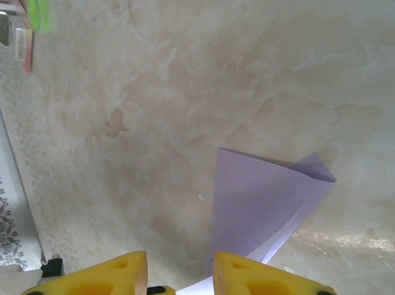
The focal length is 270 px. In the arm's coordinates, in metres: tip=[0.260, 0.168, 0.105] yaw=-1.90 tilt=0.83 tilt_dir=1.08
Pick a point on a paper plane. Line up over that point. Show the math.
Paper plane: at (260, 202)
Going straight down, the gripper lands at: (298, 188)
Gap right in the image ≈ -0.023 m
Gap up in the image ≈ -0.017 m
Image right, in the arm's axes = (cos(yaw), sin(yaw)) = (cos(-1.90), sin(-1.90)) = (-0.323, -0.946)
Image up, in the arm's axes = (-sin(yaw), cos(yaw)) = (0.946, -0.323)
Move = gap right · image right + gap up · image up = -0.023 · (-0.323, -0.946) + (-0.017) · (0.946, -0.323) = (-0.009, 0.027) m
Goal = tip + move = (0.260, 0.168) + (-0.009, 0.027) = (0.251, 0.195) m
Length of the move = √((-0.009)² + 0.027²) = 0.028 m
Lined up before the move (within 0.02 m)? 0.028 ≥ 0.02, so no
